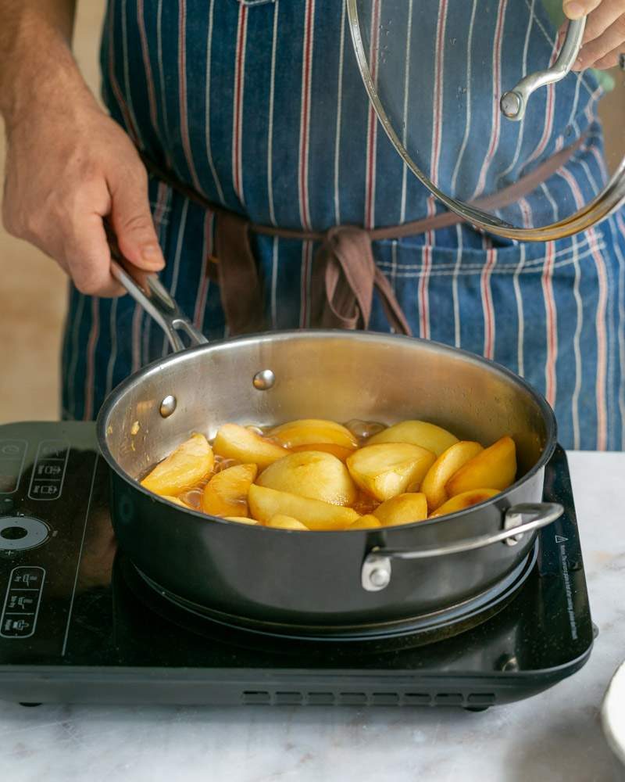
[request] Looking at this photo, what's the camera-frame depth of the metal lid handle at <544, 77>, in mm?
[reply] 848 mm
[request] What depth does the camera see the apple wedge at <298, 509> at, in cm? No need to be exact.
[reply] 87 cm
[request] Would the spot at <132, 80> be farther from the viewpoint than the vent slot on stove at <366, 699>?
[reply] yes
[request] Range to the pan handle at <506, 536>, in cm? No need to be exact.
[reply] 79 cm
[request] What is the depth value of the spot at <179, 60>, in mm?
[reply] 1136 mm
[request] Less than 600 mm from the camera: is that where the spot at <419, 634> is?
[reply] no
